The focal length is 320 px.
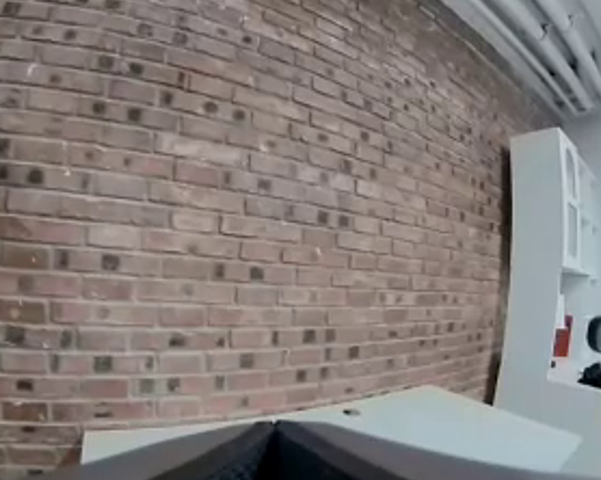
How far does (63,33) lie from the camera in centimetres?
60.8

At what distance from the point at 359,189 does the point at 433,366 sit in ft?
2.65

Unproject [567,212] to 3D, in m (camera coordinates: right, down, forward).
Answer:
(1.328, -0.152, 1.391)

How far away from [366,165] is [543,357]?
124.5 centimetres

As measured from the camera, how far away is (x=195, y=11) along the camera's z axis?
789mm

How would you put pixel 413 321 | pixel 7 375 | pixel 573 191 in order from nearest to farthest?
pixel 7 375 → pixel 413 321 → pixel 573 191

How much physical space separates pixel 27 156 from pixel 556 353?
260.8 cm

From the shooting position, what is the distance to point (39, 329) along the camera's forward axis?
22.39 inches

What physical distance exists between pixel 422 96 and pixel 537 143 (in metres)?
0.75

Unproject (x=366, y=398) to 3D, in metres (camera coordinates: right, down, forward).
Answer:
(0.237, 0.554, 1.056)

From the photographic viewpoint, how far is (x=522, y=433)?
0.78 metres

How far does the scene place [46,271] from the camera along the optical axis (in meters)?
0.59

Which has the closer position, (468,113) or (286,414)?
(286,414)

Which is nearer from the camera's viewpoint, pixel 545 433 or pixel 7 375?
pixel 7 375

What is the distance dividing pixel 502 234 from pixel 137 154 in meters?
1.73

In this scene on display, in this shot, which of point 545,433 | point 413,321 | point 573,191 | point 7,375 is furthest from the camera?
point 573,191

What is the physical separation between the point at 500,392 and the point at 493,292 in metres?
0.51

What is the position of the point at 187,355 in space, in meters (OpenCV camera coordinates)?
(-0.280, 0.286, 0.744)

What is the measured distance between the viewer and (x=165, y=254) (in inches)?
28.78

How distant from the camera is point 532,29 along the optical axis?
5.373 ft

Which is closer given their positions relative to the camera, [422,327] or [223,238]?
[223,238]

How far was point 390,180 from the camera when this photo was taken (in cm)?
114.6

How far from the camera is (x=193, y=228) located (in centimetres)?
77.0
